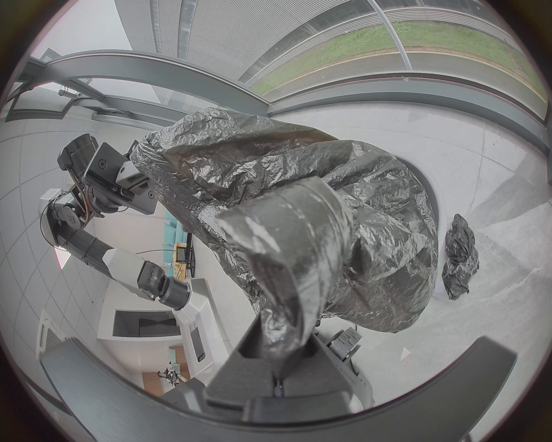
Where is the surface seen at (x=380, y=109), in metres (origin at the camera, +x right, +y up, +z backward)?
(0.358, 0.385, -0.371)

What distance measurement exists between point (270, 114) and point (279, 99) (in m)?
0.120

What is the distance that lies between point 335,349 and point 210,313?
1.128 ft

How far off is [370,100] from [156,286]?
2.943 feet

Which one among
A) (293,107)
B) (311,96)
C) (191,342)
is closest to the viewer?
(191,342)

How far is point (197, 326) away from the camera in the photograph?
315mm

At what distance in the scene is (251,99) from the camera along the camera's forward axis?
78.8 centimetres

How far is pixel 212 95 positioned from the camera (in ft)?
2.242

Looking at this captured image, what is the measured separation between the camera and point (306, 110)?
0.657 meters

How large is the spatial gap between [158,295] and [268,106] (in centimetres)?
115.8

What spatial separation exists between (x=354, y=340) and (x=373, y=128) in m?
0.660

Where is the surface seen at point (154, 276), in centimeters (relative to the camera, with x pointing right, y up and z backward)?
(-31.9, -14.3, -31.0)

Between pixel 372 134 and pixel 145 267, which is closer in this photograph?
pixel 145 267

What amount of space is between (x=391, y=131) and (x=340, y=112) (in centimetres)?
24.2

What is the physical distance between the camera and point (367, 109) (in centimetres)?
40.9

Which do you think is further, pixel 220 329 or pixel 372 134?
pixel 372 134

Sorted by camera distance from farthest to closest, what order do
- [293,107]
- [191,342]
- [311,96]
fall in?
[293,107] > [311,96] > [191,342]

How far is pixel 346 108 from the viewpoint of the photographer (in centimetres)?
47.7

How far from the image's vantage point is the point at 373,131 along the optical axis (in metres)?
0.401

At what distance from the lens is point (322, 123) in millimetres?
579

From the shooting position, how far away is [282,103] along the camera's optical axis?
0.765 metres

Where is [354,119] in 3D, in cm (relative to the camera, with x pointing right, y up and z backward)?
(29.5, 38.7, -45.6)

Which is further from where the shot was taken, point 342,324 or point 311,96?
point 311,96
